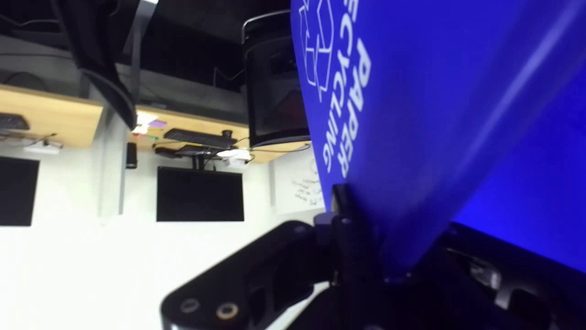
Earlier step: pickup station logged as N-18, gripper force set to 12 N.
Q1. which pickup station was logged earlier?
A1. Station N-18

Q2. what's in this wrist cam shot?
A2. A black gripper is up against a large blue surface with white lettering, with desks and dark monitors appearing upside down in a bright room behind.

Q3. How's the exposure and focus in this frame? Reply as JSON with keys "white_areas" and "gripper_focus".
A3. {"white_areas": "overexposed", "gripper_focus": "blurry"}

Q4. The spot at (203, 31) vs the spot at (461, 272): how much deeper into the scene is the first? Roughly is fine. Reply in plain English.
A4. The spot at (203, 31) sits deeper in the scene than the spot at (461, 272), by 2252mm.

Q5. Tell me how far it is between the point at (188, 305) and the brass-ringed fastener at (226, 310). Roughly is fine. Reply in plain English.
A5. The Euclidean distance from the point at (188, 305) to the brass-ringed fastener at (226, 310) measures 10mm.

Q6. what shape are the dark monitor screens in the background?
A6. They're rectangular.

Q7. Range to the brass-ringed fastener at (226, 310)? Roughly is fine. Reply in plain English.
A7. The brass-ringed fastener at (226, 310) is at a depth of 86mm.

